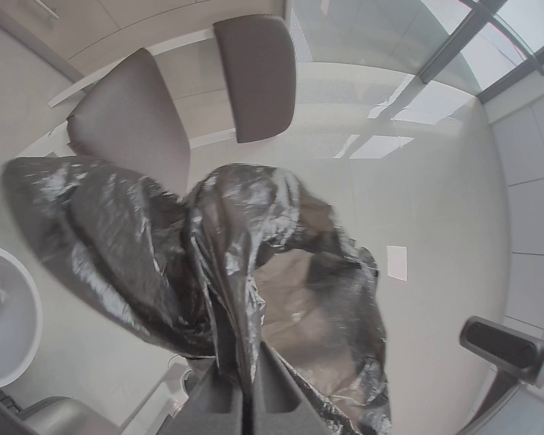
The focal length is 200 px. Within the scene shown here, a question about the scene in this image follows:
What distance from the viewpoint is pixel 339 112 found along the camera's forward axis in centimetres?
114.9

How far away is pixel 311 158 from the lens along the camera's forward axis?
3.655ft

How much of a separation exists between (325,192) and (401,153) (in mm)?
598

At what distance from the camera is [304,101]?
3.764ft

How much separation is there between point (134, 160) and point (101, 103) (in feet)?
0.365

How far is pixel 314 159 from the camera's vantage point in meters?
1.113

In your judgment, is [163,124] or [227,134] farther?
[227,134]

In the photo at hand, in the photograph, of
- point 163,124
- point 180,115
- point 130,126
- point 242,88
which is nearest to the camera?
point 130,126

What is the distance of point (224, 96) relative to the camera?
749 mm

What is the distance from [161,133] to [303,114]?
96.4 centimetres

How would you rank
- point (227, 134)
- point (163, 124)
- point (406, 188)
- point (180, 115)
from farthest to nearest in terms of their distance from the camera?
point (406, 188)
point (180, 115)
point (227, 134)
point (163, 124)

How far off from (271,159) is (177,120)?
0.655m

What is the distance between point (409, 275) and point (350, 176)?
0.718m

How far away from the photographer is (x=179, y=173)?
50.7 centimetres

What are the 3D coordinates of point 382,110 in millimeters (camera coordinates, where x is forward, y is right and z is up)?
(1184, 759, 726)

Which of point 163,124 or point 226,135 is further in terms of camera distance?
point 226,135

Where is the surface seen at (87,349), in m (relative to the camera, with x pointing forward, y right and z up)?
(0.418, -0.659, -0.475)

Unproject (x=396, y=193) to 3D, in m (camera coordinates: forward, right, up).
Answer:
(1.104, 0.752, 0.151)

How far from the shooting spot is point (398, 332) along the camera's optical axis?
1.070 meters

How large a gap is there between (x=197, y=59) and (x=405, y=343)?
1906 mm

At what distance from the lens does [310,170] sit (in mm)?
1107

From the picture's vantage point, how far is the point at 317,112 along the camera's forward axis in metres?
1.144

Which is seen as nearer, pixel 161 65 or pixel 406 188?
pixel 161 65
